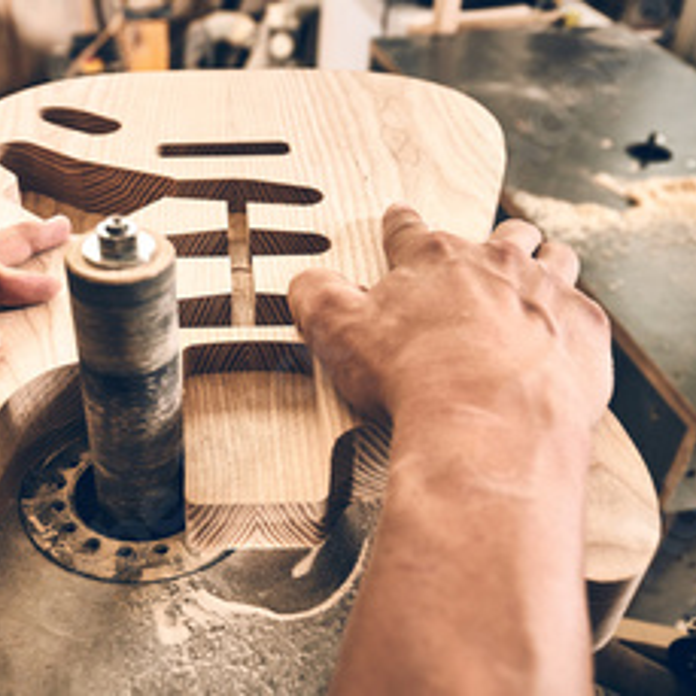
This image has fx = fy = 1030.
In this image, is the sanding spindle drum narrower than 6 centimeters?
Yes.
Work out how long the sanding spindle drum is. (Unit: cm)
14.0
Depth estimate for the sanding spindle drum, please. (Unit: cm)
45.2
